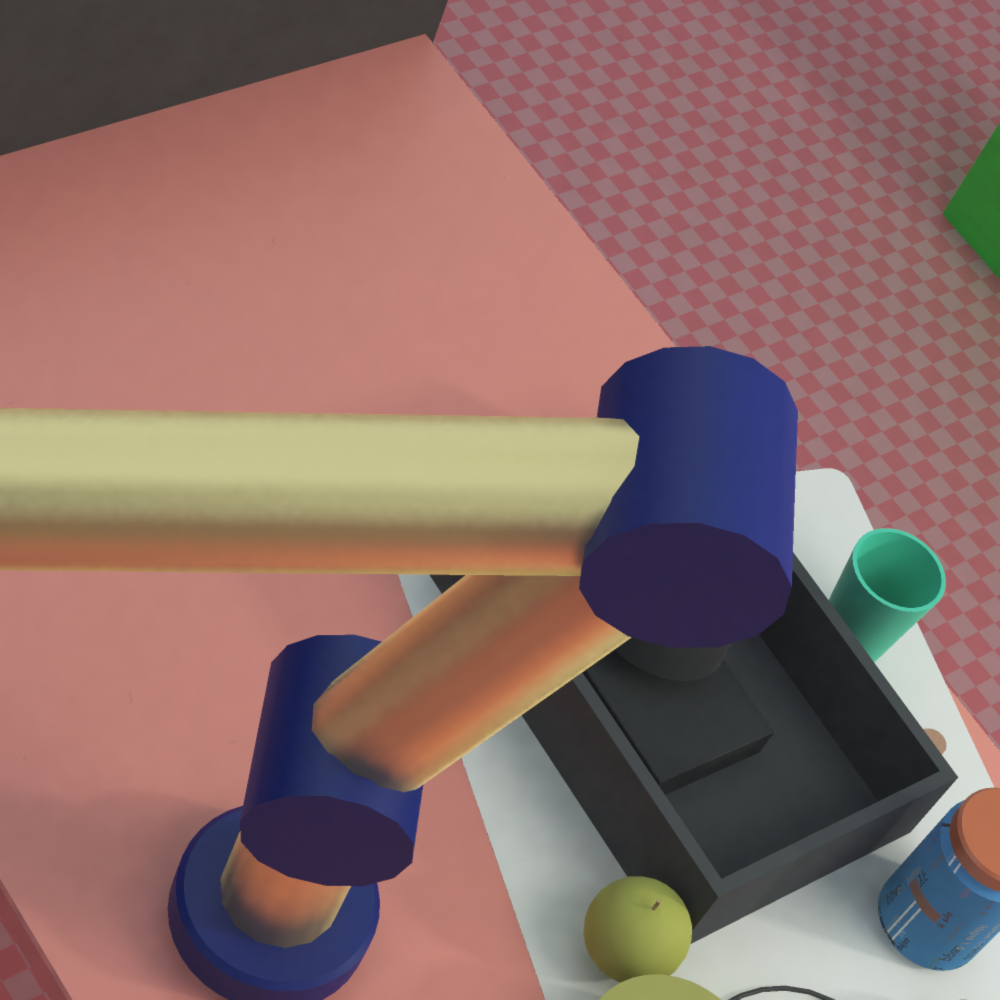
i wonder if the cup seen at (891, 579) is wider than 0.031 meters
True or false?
True.
